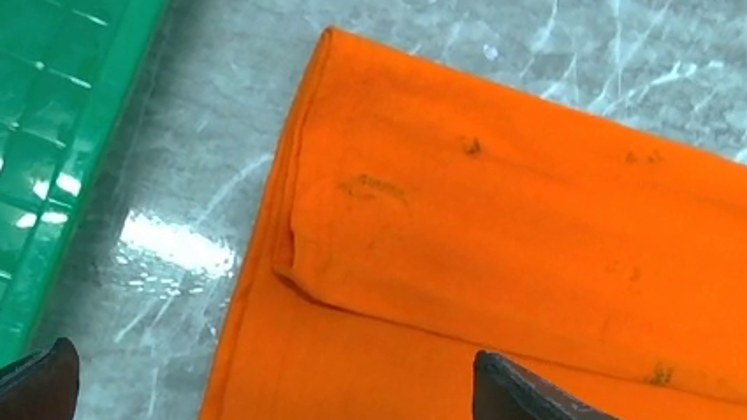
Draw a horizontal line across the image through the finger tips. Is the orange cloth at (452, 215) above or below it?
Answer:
above
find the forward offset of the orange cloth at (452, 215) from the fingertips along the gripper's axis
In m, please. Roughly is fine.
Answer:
0.13 metres
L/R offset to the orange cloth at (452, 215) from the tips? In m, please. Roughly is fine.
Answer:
0.07 metres to the right
